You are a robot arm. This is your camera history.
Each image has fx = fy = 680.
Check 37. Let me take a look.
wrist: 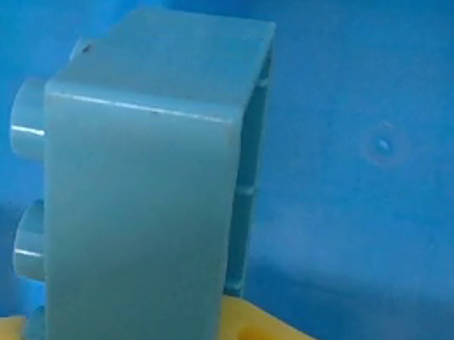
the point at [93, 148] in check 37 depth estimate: 6.3 centimetres.
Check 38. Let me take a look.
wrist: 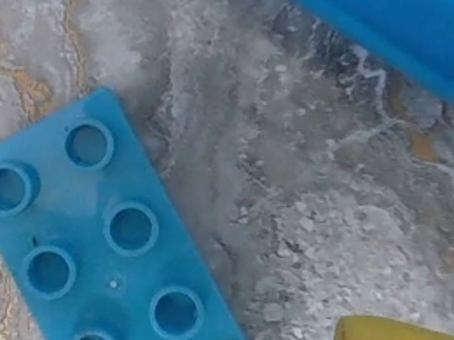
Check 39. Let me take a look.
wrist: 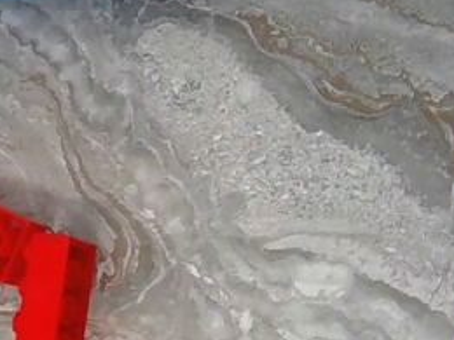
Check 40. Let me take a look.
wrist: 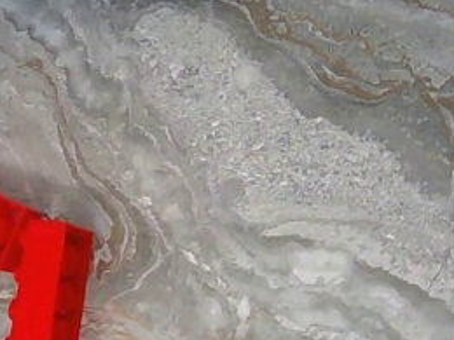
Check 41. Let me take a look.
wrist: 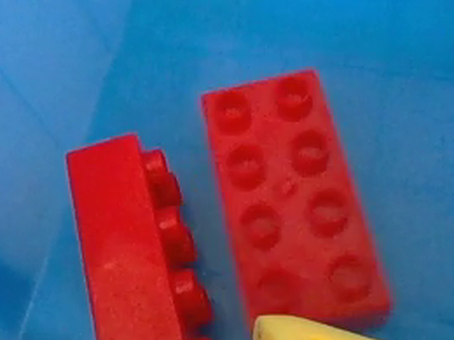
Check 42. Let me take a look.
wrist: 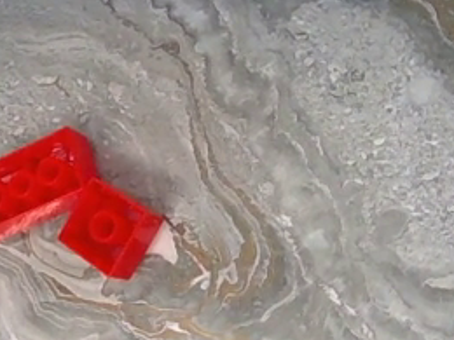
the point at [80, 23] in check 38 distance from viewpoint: 13.5 centimetres.
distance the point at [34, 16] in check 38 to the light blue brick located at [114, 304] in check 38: 6.0 centimetres.
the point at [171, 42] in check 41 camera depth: 21.8 centimetres.
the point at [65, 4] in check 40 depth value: 35.5 centimetres.
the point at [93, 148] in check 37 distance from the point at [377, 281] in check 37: 21.9 centimetres.
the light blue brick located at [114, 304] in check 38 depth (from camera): 12.1 centimetres.
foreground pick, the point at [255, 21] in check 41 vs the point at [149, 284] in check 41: The point at [149, 284] in check 41.
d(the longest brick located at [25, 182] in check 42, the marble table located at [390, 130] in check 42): 16.1 centimetres.
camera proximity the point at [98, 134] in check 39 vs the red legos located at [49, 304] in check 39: The red legos located at [49, 304] in check 39.
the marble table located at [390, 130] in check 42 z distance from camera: 28.5 centimetres.
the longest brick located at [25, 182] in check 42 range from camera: 30.9 centimetres.
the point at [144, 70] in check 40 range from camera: 33.8 centimetres.
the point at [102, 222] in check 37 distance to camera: 6.7 centimetres.
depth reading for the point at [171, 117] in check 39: 33.6 centimetres.
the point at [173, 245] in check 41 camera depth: 16.4 centimetres.
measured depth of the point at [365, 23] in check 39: 32.9 centimetres.
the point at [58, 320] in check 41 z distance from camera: 18.7 centimetres.
